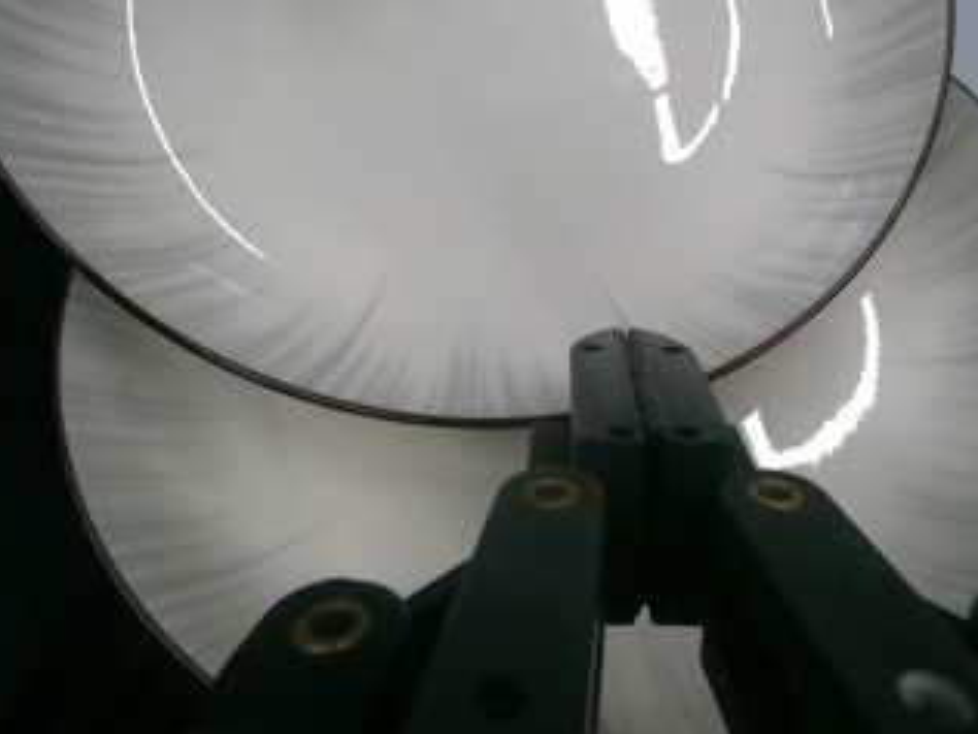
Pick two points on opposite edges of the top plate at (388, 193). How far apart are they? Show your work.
Physical span ≈ 15.1 cm
Opposite edges: (38, 210), (895, 210)
Span in the image = 895 - 38 = 857 px
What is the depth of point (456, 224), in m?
0.15
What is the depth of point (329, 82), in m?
0.15
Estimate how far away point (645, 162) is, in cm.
16.2
